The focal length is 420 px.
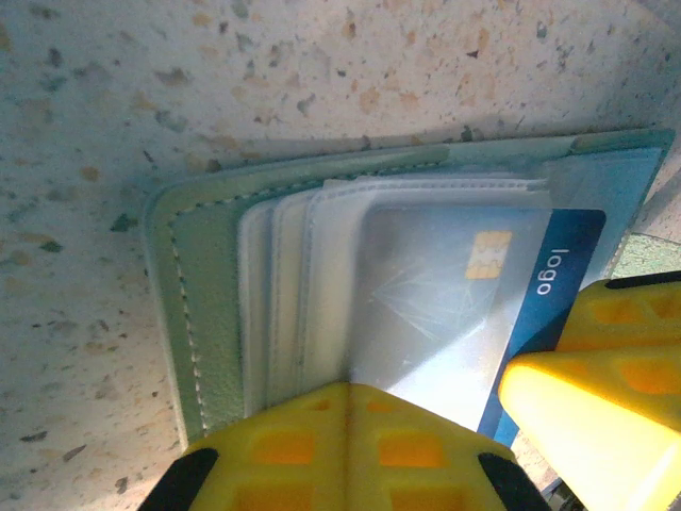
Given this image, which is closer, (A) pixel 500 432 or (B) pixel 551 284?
(B) pixel 551 284

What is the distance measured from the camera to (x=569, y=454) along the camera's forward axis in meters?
0.093

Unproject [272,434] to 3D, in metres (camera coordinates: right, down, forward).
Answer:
(-0.012, 0.031, 0.071)

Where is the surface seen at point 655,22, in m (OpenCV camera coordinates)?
(0.082, -0.060, 0.107)

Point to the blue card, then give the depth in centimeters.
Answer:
(553,277), 9.2 centimeters

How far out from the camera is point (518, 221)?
0.281 ft

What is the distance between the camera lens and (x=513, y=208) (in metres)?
0.085

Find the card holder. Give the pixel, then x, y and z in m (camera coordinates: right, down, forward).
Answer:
(203, 277), at (-0.022, 0.004, 0.066)

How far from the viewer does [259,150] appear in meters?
0.063

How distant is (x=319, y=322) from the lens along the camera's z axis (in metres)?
0.080

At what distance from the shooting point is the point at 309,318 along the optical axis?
0.257 ft

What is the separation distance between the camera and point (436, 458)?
0.066 m

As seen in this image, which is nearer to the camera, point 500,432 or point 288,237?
point 288,237

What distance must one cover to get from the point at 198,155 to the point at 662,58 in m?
0.133

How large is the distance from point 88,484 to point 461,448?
0.066 meters

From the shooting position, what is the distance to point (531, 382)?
0.098 m

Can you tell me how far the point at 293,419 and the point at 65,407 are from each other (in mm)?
36

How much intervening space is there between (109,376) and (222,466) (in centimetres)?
2.4

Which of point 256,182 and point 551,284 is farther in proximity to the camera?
point 551,284
